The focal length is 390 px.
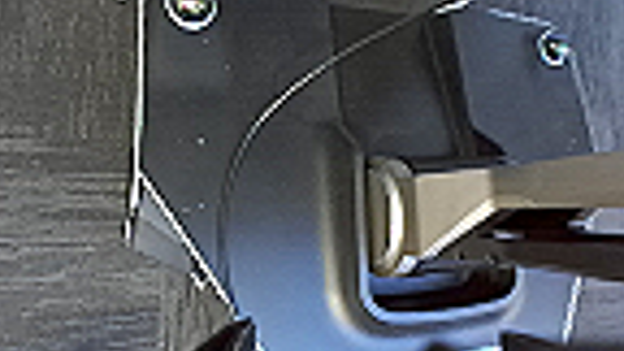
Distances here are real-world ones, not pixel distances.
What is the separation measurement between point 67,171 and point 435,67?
0.60m

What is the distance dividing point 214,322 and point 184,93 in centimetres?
43.8

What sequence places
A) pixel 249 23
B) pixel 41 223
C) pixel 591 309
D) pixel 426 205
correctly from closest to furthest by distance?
pixel 426 205 → pixel 249 23 → pixel 41 223 → pixel 591 309

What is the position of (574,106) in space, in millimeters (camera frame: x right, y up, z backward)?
(403, 107, -603)

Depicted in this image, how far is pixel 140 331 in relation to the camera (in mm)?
635

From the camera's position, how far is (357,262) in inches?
15.83

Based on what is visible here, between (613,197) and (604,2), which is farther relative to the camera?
(604,2)

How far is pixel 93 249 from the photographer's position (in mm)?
625

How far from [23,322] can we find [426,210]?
62.9cm

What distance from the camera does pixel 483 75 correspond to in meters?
0.56

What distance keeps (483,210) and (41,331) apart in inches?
26.03

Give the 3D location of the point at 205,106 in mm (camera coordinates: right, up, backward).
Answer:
(-114, 74, -413)

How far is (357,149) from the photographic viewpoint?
1.361ft

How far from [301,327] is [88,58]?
571 mm

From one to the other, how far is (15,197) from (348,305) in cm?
55.0

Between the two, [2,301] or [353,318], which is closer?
[353,318]

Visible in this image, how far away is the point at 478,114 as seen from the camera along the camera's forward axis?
538 mm

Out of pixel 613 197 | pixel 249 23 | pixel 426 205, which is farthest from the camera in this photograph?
pixel 249 23

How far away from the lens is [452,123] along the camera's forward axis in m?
0.55

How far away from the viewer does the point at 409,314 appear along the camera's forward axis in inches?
16.28

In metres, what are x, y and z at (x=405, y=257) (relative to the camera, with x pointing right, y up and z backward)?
(0.087, -0.077, -0.363)

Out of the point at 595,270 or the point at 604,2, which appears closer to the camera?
the point at 595,270

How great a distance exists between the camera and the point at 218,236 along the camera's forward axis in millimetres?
386
